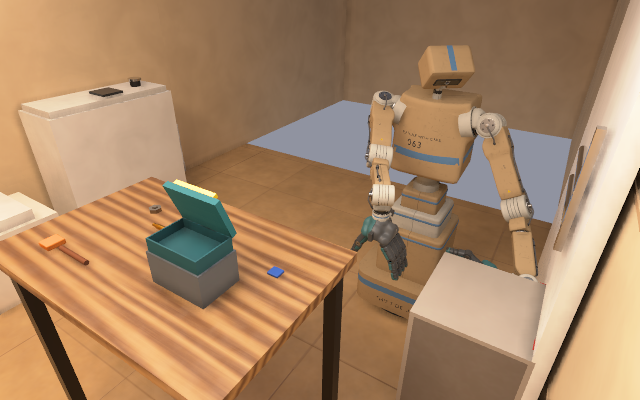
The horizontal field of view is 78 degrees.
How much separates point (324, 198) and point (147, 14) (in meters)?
1.937

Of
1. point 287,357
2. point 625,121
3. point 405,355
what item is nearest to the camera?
point 625,121

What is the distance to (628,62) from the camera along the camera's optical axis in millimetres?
989

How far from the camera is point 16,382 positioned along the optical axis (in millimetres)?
1739

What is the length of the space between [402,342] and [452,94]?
3.936 ft

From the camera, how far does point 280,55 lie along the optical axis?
4.399 meters

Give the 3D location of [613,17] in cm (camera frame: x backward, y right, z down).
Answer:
(-374.7, 278.8, -173.4)

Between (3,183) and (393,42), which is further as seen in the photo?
(393,42)

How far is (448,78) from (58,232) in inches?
59.01

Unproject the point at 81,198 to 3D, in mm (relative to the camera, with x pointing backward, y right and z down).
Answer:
(-2518, -1523, -10)

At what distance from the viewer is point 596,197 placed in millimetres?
817

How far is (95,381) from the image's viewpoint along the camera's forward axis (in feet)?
5.730

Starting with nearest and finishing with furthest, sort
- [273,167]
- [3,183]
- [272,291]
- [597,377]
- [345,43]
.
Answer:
1. [597,377]
2. [272,291]
3. [3,183]
4. [273,167]
5. [345,43]

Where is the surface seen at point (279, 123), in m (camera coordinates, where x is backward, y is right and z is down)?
(-4.720, -0.484, -0.915)

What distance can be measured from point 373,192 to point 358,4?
468.3 cm

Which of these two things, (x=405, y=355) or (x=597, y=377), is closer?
(x=597, y=377)

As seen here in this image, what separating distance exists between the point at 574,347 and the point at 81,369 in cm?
194.5

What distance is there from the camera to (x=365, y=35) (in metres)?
5.317

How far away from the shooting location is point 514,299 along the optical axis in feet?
4.114

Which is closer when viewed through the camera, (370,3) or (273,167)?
(273,167)

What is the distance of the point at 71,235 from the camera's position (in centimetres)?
124.5

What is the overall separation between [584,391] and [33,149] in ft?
9.841

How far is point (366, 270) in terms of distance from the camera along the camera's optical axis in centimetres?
212.5
